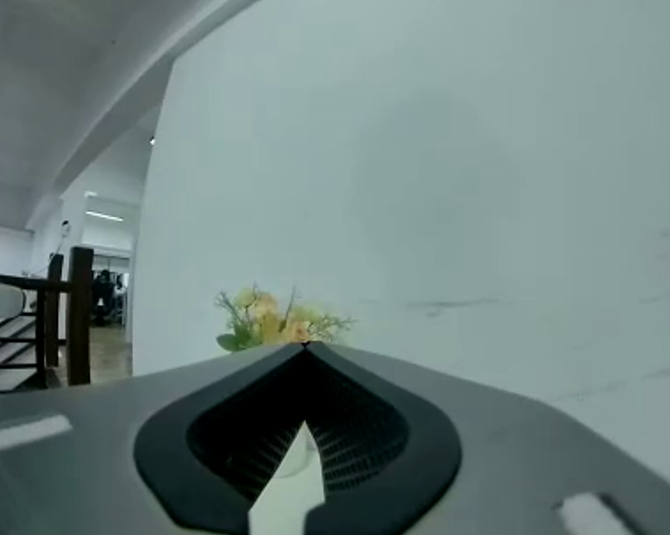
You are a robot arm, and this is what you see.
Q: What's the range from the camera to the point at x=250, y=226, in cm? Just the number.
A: 57.2
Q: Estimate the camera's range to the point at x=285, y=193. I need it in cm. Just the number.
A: 53.2
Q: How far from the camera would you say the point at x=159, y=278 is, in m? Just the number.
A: 0.730
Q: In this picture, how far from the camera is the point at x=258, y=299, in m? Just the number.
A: 0.386
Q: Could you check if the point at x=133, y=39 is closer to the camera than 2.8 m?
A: yes
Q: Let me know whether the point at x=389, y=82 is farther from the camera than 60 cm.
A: no
